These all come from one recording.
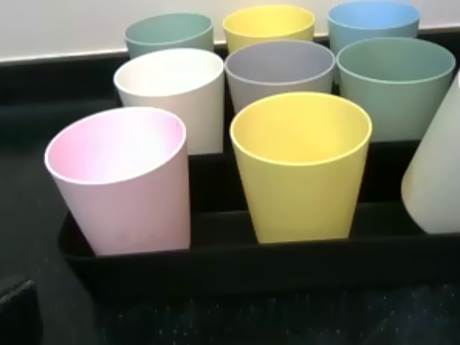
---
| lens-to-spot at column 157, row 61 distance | 39.2 cm |
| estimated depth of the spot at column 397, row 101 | 33.9 cm |
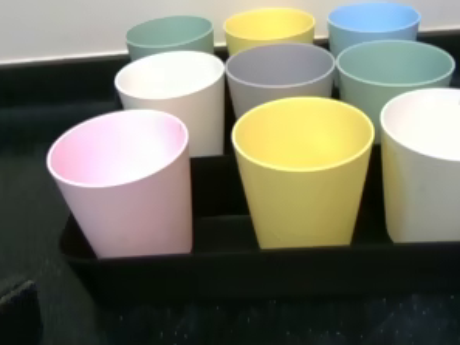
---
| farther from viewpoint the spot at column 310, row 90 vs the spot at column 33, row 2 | the spot at column 33, row 2 |
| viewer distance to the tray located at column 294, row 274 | 28.6 cm |
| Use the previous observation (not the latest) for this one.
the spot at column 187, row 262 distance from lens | 28.1 cm |
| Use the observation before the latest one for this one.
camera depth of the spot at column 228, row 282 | 29.1 cm |
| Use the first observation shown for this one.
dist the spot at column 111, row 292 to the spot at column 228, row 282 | 6.9 cm |
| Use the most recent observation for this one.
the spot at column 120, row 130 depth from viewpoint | 32.2 cm |
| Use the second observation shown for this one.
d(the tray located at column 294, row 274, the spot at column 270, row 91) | 12.7 cm |
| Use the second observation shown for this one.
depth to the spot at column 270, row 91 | 34.2 cm |
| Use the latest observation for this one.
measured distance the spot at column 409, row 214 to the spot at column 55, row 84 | 41.4 cm |
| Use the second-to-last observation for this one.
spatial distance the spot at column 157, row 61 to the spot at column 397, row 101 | 18.3 cm |
